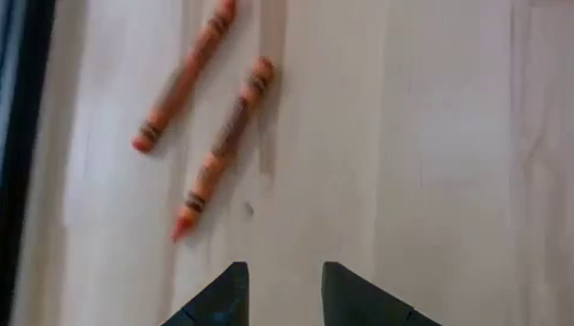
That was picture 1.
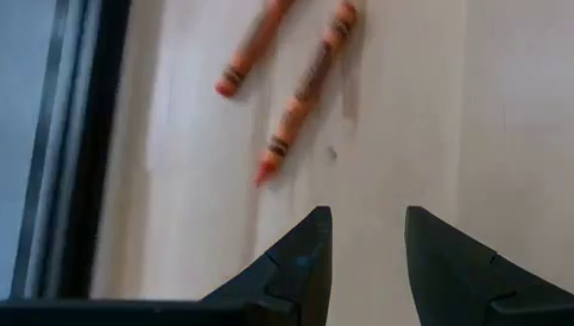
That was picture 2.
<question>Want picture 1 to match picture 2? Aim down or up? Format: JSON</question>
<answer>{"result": "down"}</answer>
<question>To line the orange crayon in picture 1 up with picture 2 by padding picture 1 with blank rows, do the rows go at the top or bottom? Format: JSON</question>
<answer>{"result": "bottom"}</answer>
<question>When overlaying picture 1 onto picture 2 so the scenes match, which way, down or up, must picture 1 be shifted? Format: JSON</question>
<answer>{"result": "up"}</answer>
